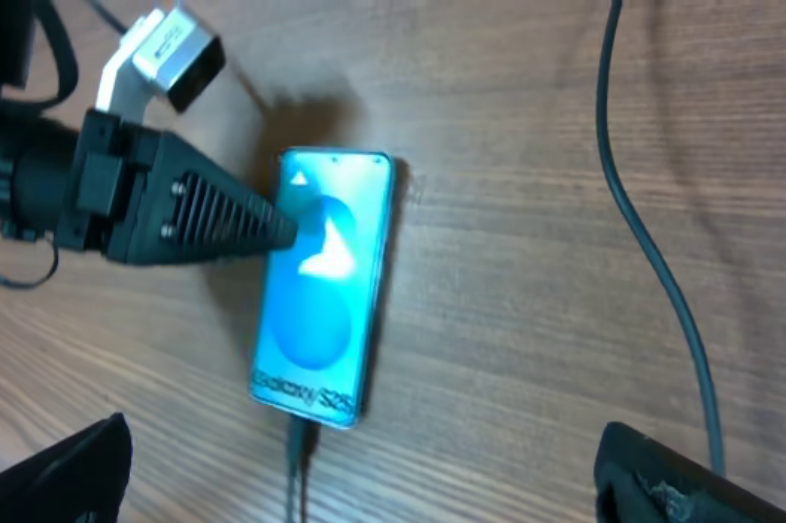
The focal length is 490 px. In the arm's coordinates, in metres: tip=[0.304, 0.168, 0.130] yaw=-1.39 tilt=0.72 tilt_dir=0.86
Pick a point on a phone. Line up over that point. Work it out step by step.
Phone: pixel (336, 181)
Where the gripper would land: (517, 376)
Gap right in the image ≈ -0.090 m
Gap up in the image ≈ 0.100 m
Image right, in the arm's axes = (cos(yaw), sin(yaw)) = (cos(-1.39), sin(-1.39)) = (0.180, -0.984)
Image up, in the arm's axes = (-sin(yaw), cos(yaw)) = (0.984, 0.180)
Move = gap right × image right + gap up × image up = -0.090 × (0.180, -0.984) + 0.100 × (0.984, 0.180) = (0.082, 0.107) m
Goal = tip + move = (0.304, 0.168) + (0.082, 0.107) = (0.386, 0.275) m
Length of the move = √(0.082² + 0.107²) = 0.135 m
Lined up already (within 0.02 m)? 0.135 ≥ 0.02, so no
